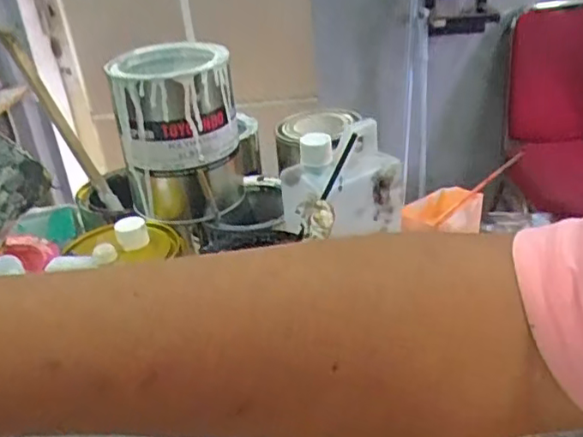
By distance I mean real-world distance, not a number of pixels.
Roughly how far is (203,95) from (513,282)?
341 mm

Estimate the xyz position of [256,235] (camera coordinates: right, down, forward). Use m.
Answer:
(-0.030, 0.015, 0.535)

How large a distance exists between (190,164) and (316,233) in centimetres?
14.3

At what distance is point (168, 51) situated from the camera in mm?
584

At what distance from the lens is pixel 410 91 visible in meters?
2.06

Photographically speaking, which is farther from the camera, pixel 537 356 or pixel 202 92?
pixel 202 92

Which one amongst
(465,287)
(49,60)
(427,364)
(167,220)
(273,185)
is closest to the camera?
(427,364)

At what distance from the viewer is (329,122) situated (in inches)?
29.29

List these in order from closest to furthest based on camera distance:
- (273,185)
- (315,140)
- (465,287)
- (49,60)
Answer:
(465,287) < (315,140) < (273,185) < (49,60)

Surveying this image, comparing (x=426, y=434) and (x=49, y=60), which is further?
(x=49, y=60)

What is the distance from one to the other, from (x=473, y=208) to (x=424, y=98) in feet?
4.69

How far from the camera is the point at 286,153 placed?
2.401ft

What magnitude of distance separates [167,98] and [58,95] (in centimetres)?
177.9

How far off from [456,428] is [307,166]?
30.7 cm

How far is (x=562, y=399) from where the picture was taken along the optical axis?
9.38 inches

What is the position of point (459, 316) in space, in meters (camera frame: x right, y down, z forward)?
(0.060, 0.035, 0.218)

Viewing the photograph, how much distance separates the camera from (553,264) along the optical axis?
24.1 cm

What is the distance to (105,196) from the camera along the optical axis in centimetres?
65.4

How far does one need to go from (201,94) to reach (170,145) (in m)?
0.05

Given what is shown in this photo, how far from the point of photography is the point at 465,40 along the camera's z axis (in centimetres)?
170.8

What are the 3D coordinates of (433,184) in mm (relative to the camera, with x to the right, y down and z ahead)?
(622, -148, 2677)

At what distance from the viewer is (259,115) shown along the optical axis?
217.5cm

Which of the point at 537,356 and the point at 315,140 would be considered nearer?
the point at 537,356
